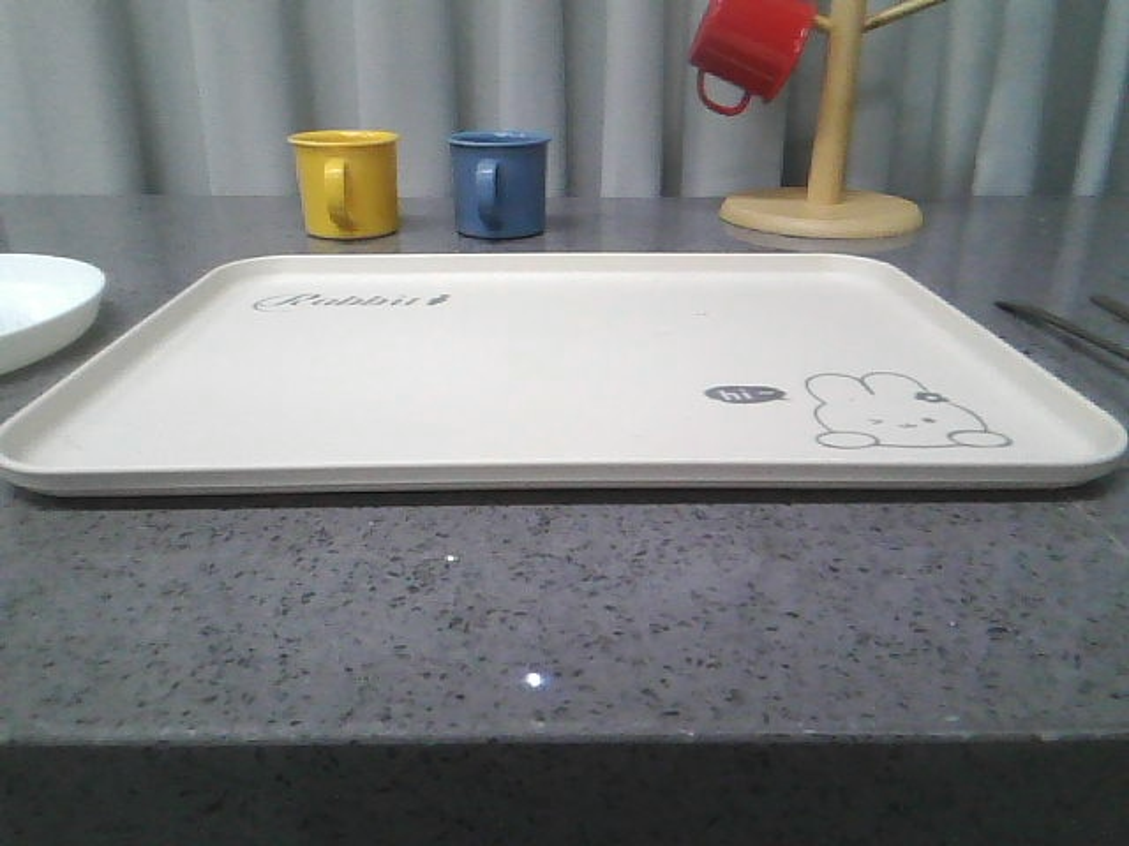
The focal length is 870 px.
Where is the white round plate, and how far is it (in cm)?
(48, 302), 47.2 cm
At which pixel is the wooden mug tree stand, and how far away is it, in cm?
(828, 208), 66.6 cm
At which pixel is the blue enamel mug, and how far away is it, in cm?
(501, 180), 59.7 cm
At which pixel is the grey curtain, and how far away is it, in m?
(101, 99), 0.749 m
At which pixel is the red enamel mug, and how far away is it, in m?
(752, 46), 0.610 m
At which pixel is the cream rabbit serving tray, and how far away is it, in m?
(962, 397), 0.347 m
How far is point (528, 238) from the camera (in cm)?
62.2
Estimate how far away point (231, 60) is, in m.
0.730
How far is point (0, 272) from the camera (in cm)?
48.2
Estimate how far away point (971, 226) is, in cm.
78.8
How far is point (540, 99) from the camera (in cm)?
74.5
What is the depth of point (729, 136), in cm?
76.1
